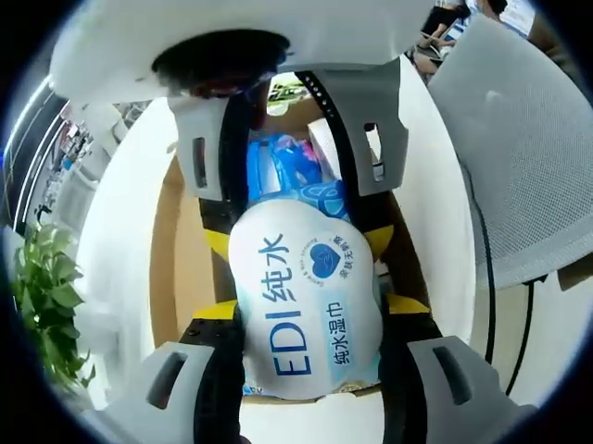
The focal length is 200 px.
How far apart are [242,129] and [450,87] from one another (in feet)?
1.407

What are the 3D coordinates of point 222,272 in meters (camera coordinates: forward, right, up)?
(0.154, -0.071, -0.050)

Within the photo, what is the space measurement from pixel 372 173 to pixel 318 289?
0.058m

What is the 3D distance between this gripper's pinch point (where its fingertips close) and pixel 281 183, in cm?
10.9

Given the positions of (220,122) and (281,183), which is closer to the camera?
(220,122)

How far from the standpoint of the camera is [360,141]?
71 mm

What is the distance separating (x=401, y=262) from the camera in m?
0.148

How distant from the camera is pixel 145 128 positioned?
1.692 feet

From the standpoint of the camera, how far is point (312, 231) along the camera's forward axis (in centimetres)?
10.0

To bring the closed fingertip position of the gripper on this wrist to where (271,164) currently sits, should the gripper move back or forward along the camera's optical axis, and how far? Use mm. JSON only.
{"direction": "forward", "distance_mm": 84}

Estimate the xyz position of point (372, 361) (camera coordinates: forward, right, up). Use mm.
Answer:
(73, 33, -72)

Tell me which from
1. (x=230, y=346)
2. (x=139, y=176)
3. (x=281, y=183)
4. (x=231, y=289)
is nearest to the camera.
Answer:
(x=230, y=346)

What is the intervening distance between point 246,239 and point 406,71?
0.540 meters

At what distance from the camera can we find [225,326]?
73mm

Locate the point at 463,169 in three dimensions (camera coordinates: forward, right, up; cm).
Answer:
(23.2, 25.3, 7.2)

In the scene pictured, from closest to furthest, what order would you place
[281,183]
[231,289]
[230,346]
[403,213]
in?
[230,346] → [231,289] → [281,183] → [403,213]

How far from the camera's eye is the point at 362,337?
0.077m

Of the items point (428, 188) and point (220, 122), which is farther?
point (428, 188)

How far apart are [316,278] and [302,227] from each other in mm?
27

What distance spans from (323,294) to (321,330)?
0.018 metres

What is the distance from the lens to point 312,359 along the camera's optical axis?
7.5 cm

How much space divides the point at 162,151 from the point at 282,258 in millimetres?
499

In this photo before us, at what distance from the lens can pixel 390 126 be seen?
66mm

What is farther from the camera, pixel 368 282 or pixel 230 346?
pixel 368 282

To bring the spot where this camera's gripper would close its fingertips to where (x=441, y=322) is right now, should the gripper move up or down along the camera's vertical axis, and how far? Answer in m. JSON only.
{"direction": "down", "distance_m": 0.074}

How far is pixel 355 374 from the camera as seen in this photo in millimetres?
71

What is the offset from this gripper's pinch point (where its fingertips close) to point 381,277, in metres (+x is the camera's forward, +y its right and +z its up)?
(0.050, 0.077, -0.011)
